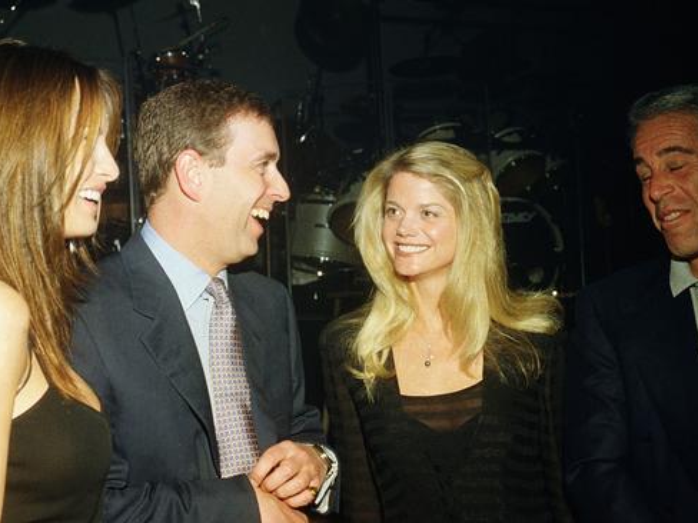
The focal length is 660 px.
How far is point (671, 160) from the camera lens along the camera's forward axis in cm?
219

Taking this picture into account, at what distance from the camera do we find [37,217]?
143cm

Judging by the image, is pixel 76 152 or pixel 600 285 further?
pixel 600 285

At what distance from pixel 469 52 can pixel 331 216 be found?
8.68 ft

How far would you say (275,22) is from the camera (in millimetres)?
7641

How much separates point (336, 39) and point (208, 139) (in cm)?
588

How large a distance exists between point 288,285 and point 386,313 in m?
4.65

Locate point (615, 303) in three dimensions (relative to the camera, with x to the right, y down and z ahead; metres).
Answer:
(0.88, 0.14, 2.18)

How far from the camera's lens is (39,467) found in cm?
135

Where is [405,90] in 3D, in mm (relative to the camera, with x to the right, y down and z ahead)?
(717, -2171, 8402)

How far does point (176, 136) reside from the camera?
2300mm

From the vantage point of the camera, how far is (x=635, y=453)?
6.69ft

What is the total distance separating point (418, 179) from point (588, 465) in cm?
119

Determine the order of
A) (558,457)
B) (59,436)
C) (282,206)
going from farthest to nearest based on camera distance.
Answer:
(282,206), (558,457), (59,436)

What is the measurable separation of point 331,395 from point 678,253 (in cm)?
130

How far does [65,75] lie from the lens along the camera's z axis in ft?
4.92

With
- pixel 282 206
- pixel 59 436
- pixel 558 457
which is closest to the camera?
pixel 59 436

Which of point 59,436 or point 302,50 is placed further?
point 302,50

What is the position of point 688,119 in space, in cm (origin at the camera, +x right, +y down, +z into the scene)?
(112, -47, 219)

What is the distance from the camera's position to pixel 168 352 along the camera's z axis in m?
1.91

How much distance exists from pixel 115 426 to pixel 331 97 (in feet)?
22.7

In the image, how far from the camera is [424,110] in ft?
27.9

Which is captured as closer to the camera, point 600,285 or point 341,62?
point 600,285
